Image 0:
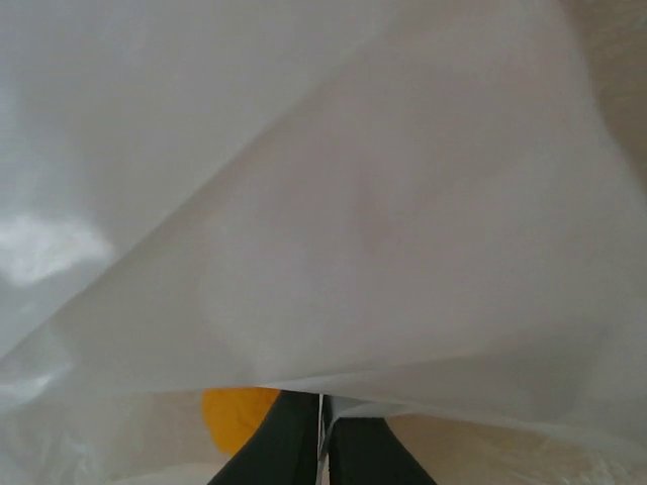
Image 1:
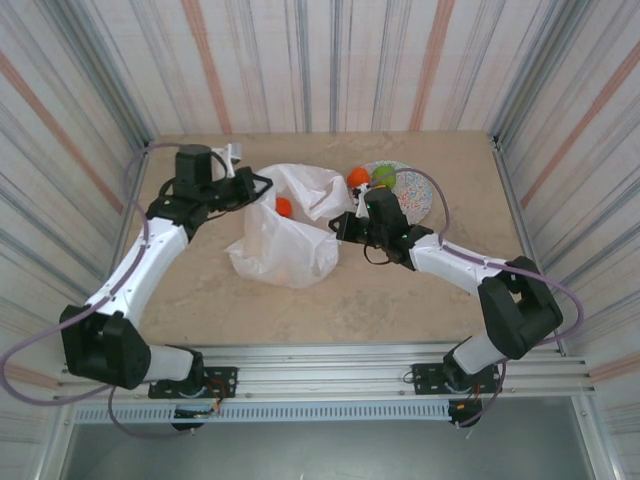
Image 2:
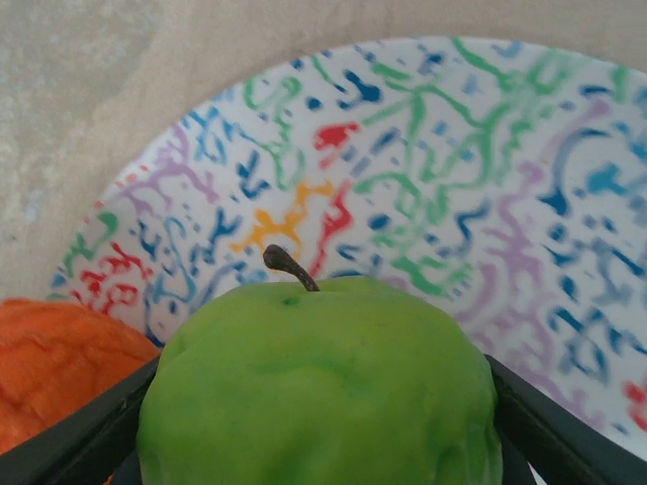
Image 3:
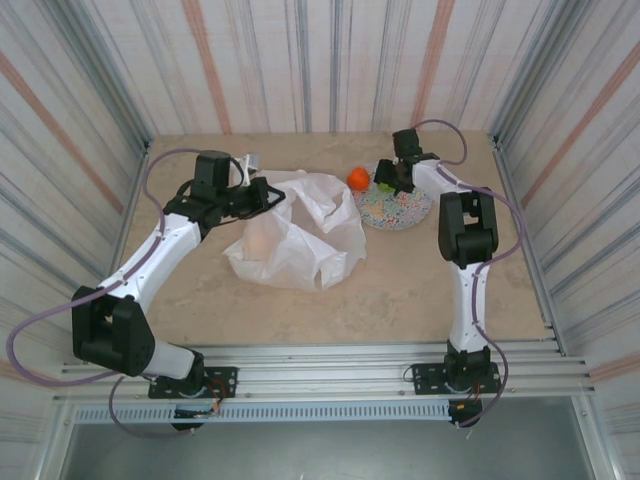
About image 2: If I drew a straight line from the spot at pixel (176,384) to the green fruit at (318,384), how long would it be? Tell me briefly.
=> Close to 2.6 cm.
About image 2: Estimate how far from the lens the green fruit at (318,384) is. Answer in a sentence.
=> It's 6.3 cm away.
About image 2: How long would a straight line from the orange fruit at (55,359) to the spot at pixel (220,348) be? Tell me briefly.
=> About 5.3 cm apart.
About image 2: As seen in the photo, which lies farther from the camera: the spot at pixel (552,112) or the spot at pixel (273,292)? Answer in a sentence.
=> The spot at pixel (552,112) is the farther one.
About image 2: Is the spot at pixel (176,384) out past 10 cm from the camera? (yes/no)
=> no
